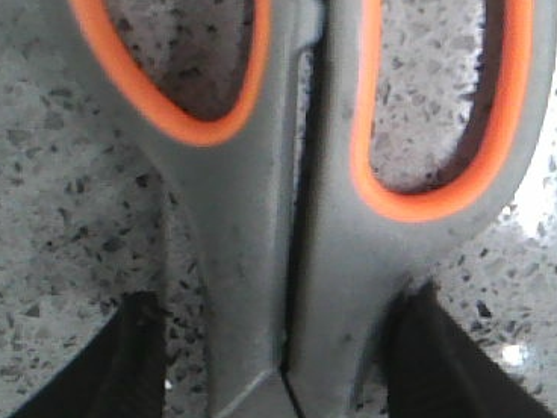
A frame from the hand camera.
How much further from the camera does the spot at column 47, row 306 appear to be than the spot at column 548, row 79? Roughly is fine. Say it as you would aloud.
Two centimetres

Determine whether the spot at column 226, row 290 is positioned at a distance of less than 9 centimetres from the camera. Write 1 for yes and 0 for no.
0

Along the viewing direction, how far away is the spot at column 477, row 146? Roughly is fine. Say it as you would aloud.
Twelve centimetres

So how far is the spot at column 47, row 306 from the spot at column 477, row 146? Roughly is fine. Say it as you would aloud.
Eight centimetres

Depth to the spot at column 241, row 227, please. Roughly is fine. Say it as you would aloud.
Twelve centimetres

